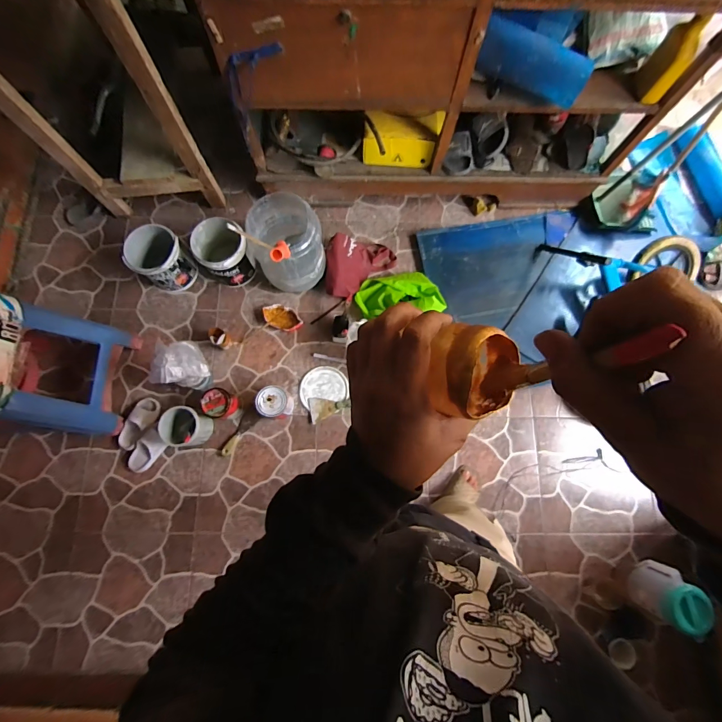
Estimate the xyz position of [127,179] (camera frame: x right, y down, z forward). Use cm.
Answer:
(-87.2, -67.9, 130.7)

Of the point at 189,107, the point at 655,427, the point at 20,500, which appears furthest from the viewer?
the point at 189,107

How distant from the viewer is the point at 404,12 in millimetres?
836

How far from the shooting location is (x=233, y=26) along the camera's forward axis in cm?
86.6

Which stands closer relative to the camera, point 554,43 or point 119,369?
point 554,43

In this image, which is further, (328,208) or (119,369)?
(328,208)

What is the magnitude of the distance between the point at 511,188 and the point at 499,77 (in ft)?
1.698

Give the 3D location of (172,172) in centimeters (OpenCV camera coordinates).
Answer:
(-71.9, -71.9, 133.4)

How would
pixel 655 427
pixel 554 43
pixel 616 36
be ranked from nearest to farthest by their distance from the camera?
pixel 655 427 → pixel 554 43 → pixel 616 36

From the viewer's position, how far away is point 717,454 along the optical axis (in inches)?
4.81

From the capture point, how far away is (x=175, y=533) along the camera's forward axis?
1.237 m

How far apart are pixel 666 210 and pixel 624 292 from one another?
2079 millimetres

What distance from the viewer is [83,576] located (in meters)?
1.193

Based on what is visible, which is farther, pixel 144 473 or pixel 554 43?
pixel 144 473

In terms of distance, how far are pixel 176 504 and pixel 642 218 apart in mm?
2158

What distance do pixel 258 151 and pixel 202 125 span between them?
58.0 centimetres

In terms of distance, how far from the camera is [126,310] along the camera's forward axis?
1.457 meters

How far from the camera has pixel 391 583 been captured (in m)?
0.281

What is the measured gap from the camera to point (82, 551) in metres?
1.245

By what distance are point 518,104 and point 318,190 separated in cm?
75.9

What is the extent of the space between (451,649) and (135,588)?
1.431 meters

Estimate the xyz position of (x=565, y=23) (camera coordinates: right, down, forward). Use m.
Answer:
(0.525, -0.868, 0.899)

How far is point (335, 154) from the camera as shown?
1327 mm
